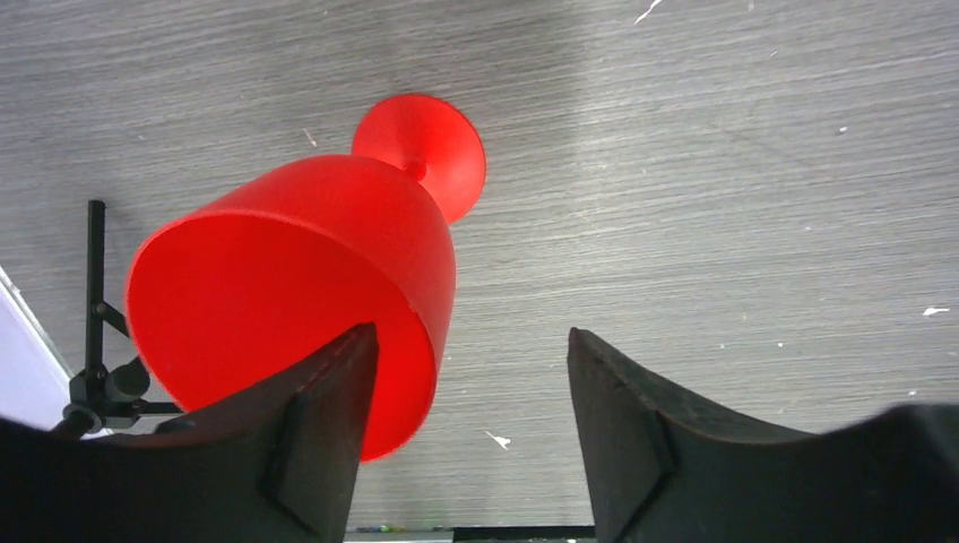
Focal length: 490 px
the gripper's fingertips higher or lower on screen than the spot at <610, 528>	higher
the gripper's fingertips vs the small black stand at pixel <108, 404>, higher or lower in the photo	higher
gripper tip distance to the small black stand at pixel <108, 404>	10.3 inches
